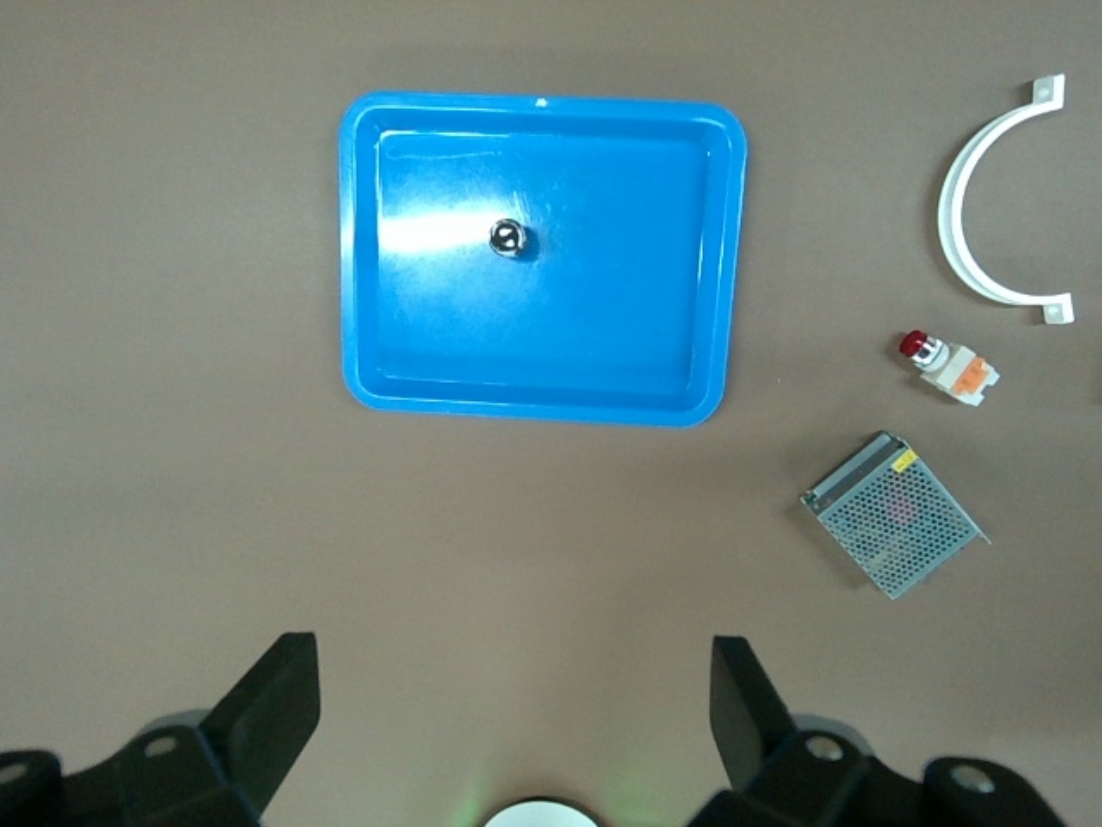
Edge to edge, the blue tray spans 13 inches.
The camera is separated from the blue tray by 23 inches.
